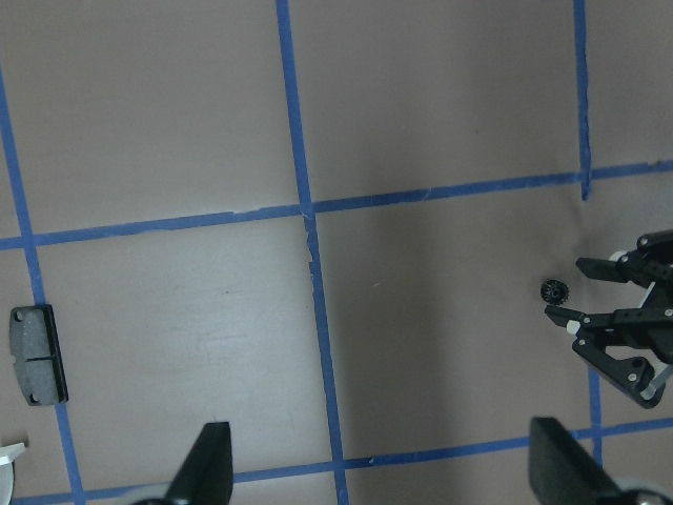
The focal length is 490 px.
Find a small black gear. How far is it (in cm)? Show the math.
Pixel: (554, 291)
Opposite edges: (541, 291), (568, 291)
Size in the image = 568 - 541 = 27 px
Actual size ~ 2.4 cm
Distance = focal length * actual size / size in the image = 490 * 2.4 / 27 = 43.6 cm
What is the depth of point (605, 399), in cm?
44.8
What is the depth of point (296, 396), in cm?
44.0
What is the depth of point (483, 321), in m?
0.435
